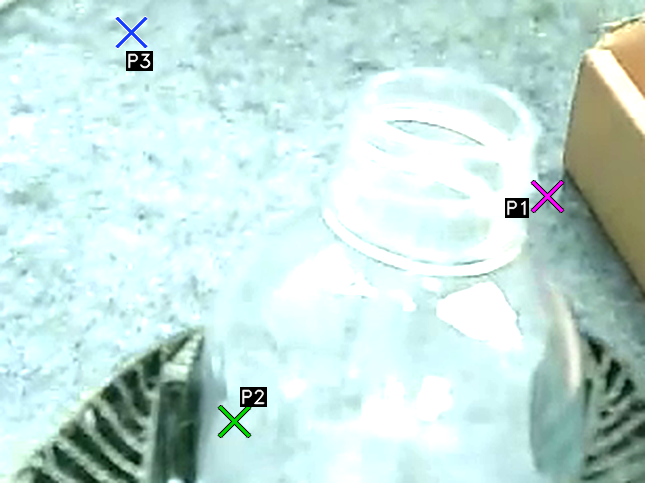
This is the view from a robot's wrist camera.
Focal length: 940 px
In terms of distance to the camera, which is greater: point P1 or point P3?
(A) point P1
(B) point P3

B

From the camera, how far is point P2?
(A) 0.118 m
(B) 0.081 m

A

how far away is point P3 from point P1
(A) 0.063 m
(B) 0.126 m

B

